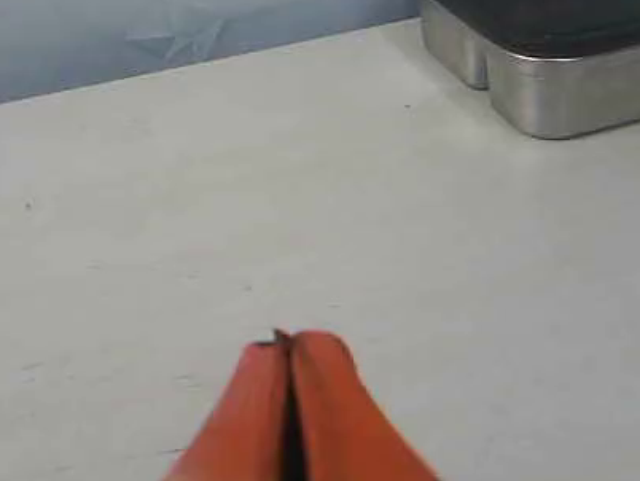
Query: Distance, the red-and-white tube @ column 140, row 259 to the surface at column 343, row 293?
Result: no red-and-white tube in this image
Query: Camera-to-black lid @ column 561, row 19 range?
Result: 476 millimetres
